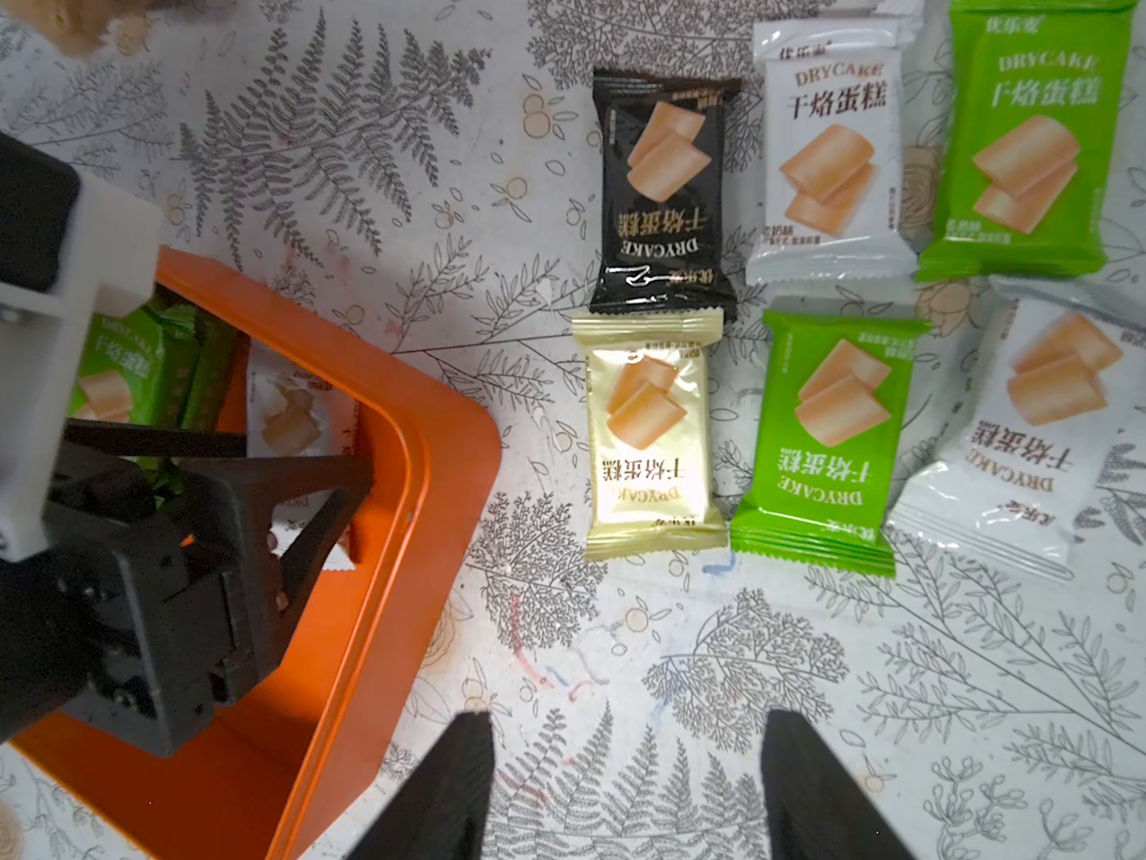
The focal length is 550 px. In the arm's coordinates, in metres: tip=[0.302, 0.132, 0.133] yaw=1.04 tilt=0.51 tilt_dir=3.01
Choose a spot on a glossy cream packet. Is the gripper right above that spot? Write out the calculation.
Glossy cream packet: at (653, 511)
Going straight down, the gripper lands at: (696, 572)
Offset right in the image ≈ -0.014 m
Offset up in the image ≈ 0.023 m
Image right, in the arm's axes = (cos(yaw), sin(yaw)) = (cos(1.04), sin(1.04)) = (0.506, 0.862)
Image up, in the arm's axes = (-sin(yaw), cos(yaw)) = (-0.862, 0.506)
Move = offset right · image right + offset up · image up = -0.014 · (0.506, 0.862) + 0.023 · (-0.862, 0.506) = (-0.027, 0.000) m
New position = tip + move = (0.302, 0.132) + (-0.027, 0.000) = (0.275, 0.132) m
Length of the move = √((-0.027)² + 0.000²) = 0.027 m
Lined up (within 0.02 m)? 0.027 ≥ 0.02, so no
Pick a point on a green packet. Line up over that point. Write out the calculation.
Green packet: at (811, 511)
Going straight down, the gripper lands at: (696, 572)
Offset right in the image ≈ 0.040 m
Offset up in the image ≈ 0.026 m
Image right, in the arm's axes = (cos(yaw), sin(yaw)) = (cos(1.04), sin(1.04)) = (0.506, 0.862)
Image up, in the arm's axes = (-sin(yaw), cos(yaw)) = (-0.862, 0.506)
Move = offset right · image right + offset up · image up = 0.040 · (0.506, 0.862) + 0.026 · (-0.862, 0.506) = (-0.002, 0.048) m
New position = tip + move = (0.302, 0.132) + (-0.002, 0.048) = (0.300, 0.180) m
Length of the move = √((-0.002)² + 0.048²) = 0.048 m
Already lined up (within 0.02 m)? 0.048 ≥ 0.02, so no
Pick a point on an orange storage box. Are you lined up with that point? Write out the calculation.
Orange storage box: at (228, 808)
Going straight down, the gripper lands at: (696, 572)
Offset right in the image ≈ -0.188 m
Offset up in the image ≈ -0.096 m
Image right, in the arm's axes = (cos(yaw), sin(yaw)) = (cos(1.04), sin(1.04)) = (0.506, 0.862)
Image up, in the arm's axes = (-sin(yaw), cos(yaw)) = (-0.862, 0.506)
Move = offset right · image right + offset up · image up = -0.188 · (0.506, 0.862) + (-0.096) · (-0.862, 0.506) = (-0.012, -0.211) m
New position = tip + move = (0.302, 0.132) + (-0.012, -0.211) = (0.290, -0.079) m
Length of the move = √((-0.012)² + (-0.211)²) = 0.211 m
Lined up (within 0.02 m)? 0.211 ≥ 0.02, so no
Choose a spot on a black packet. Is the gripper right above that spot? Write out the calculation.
Black packet: at (659, 238)
Going straight down, the gripper lands at: (696, 572)
Offset right in the image ≈ -0.012 m
Offset up in the image ≈ 0.113 m
Image right, in the arm's axes = (cos(yaw), sin(yaw)) = (cos(1.04), sin(1.04)) = (0.506, 0.862)
Image up, in the arm's axes = (-sin(yaw), cos(yaw)) = (-0.862, 0.506)
Move = offset right · image right + offset up · image up = -0.012 · (0.506, 0.862) + 0.113 · (-0.862, 0.506) = (-0.103, 0.047) m
New position = tip + move = (0.302, 0.132) + (-0.103, 0.047) = (0.199, 0.179) m
Length of the move = √((-0.103)² + 0.047²) = 0.113 m
Lined up (within 0.02 m)? 0.113 ≥ 0.02, so no
